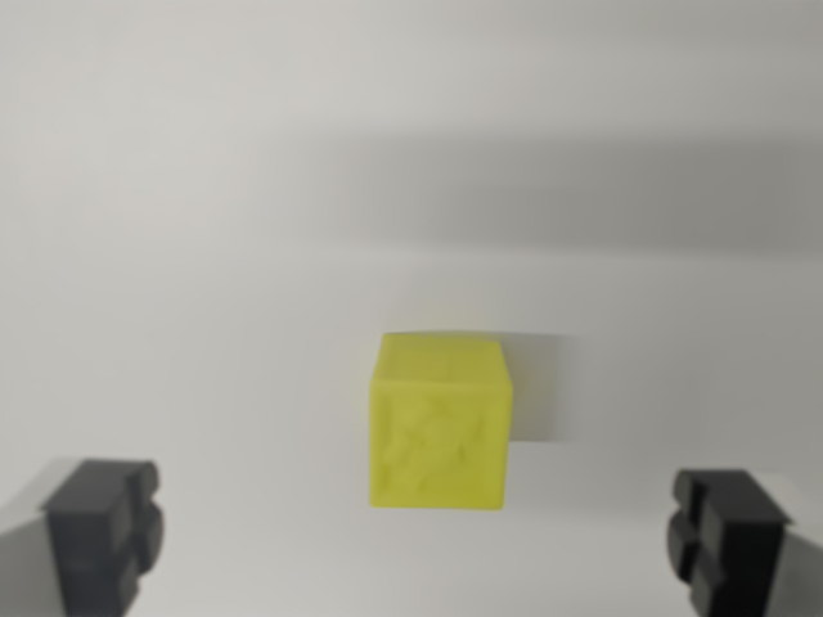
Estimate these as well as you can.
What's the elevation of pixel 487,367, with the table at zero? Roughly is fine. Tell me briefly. It's 34 mm up.
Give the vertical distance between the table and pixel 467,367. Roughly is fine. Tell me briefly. Its height is 35 mm.
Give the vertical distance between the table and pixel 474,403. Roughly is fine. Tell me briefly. Its height is 54 mm.
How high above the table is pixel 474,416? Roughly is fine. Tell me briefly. It's 55 mm up.
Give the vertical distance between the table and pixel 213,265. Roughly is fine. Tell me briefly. Its height is 0 mm.
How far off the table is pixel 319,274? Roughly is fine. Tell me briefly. Its height is 0 mm.
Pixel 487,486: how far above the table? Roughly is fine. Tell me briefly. It's 55 mm up.
